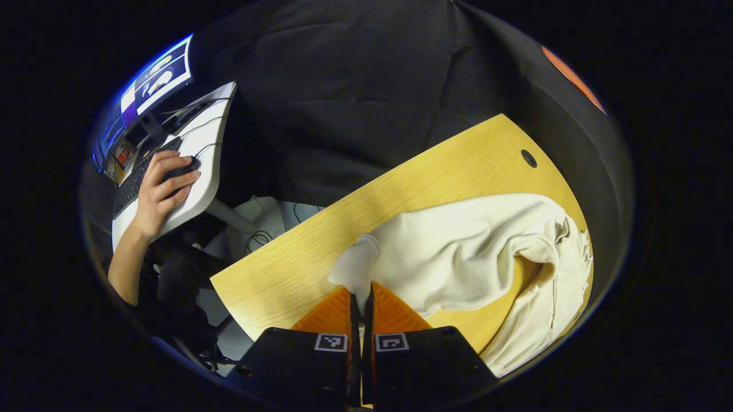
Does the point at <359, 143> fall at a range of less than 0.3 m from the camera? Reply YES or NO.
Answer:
NO
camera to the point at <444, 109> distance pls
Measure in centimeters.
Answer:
about 51.6 cm
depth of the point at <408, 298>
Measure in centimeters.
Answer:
about 15.8 cm
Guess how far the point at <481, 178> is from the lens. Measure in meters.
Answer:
about 0.240 m
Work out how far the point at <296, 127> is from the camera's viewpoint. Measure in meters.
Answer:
about 0.602 m
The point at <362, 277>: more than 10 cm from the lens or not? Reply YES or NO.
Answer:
YES
